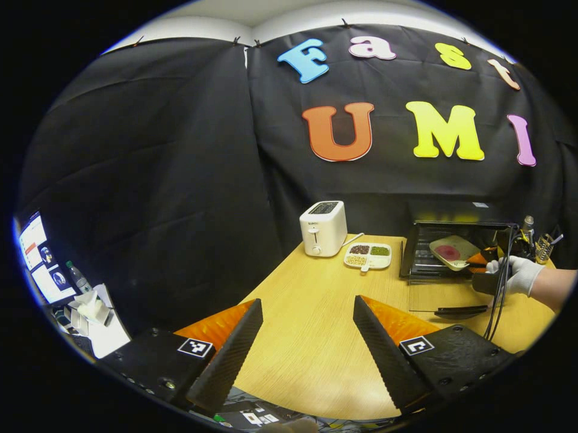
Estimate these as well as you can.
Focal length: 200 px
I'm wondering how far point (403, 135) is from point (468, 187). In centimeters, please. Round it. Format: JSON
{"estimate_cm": 37}
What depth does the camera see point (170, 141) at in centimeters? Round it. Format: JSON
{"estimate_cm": 53}
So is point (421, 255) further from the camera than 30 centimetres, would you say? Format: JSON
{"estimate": true}
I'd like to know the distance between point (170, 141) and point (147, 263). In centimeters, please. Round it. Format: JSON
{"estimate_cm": 48}
